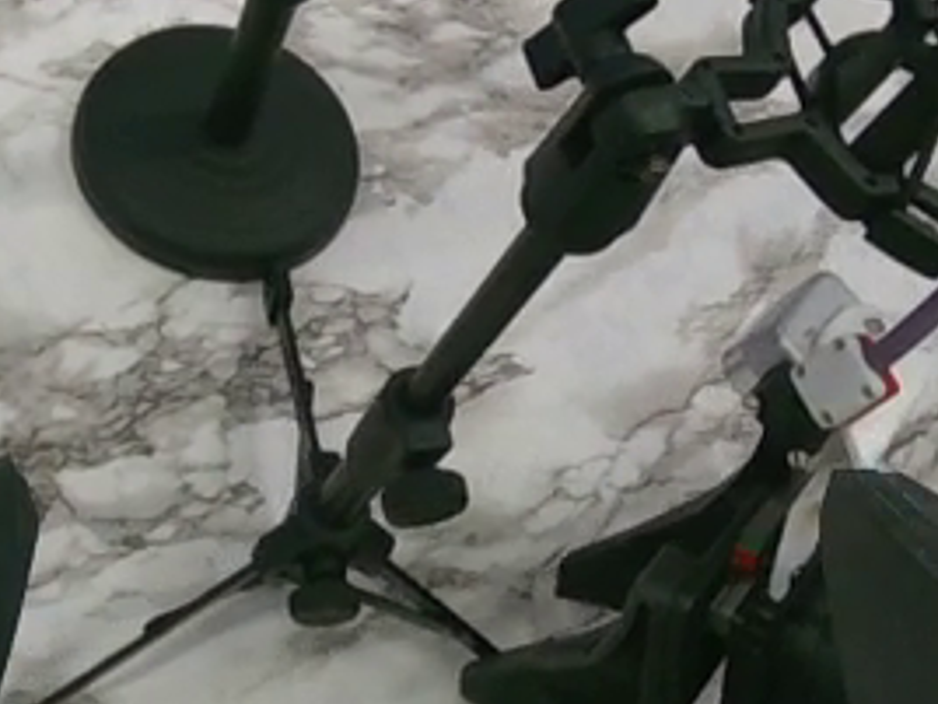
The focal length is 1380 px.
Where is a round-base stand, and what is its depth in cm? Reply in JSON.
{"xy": [246, 211], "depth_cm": 51.4}
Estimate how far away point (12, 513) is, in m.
0.14
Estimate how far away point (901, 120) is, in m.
0.28
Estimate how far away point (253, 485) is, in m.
0.48
